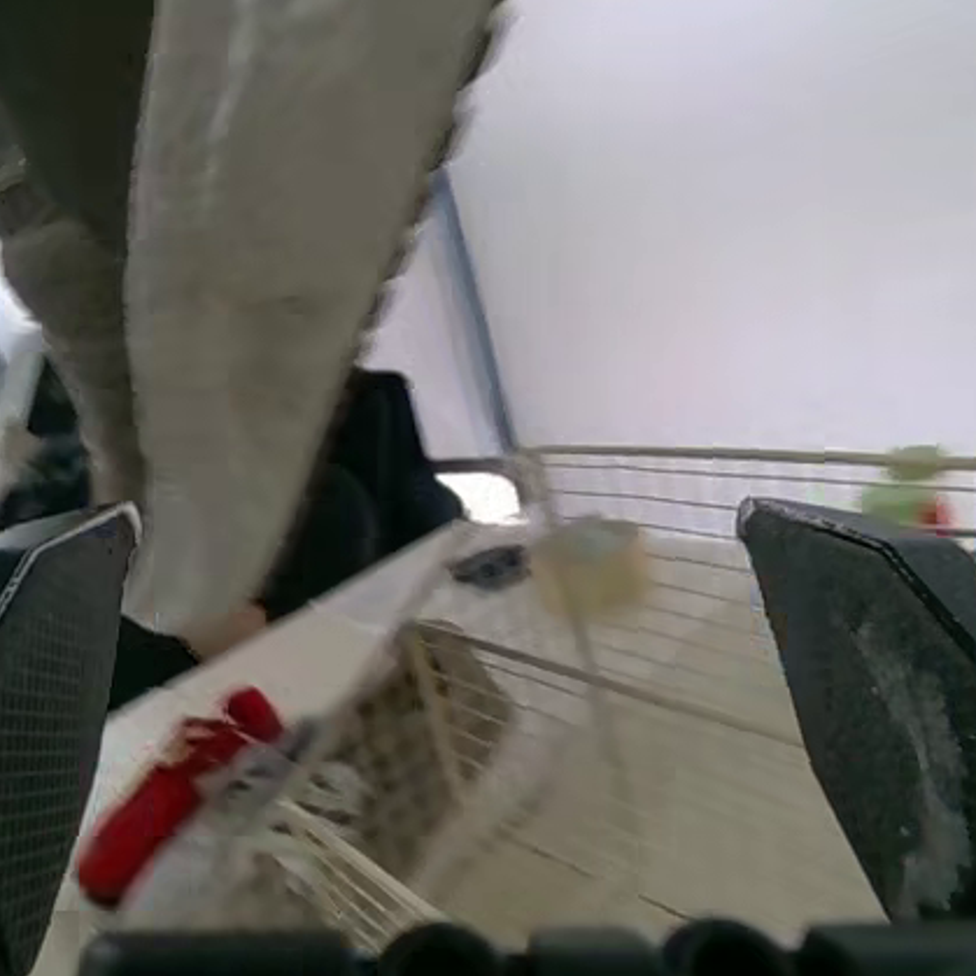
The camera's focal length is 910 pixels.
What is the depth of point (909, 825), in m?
0.072
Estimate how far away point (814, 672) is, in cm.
8.8
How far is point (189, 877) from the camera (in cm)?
49.7
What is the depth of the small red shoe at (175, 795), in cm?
57.8
